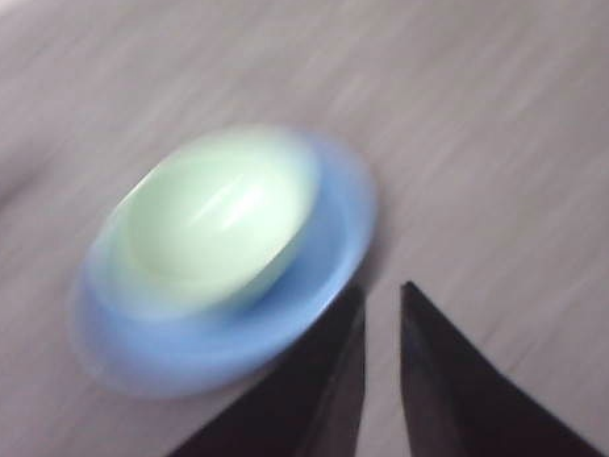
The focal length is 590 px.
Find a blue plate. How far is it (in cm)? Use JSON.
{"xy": [142, 357], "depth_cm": 39.1}
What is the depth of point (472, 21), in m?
0.638
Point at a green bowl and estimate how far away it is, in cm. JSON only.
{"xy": [209, 225], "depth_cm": 45.7}
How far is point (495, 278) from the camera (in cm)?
40.9
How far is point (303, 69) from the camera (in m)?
0.612
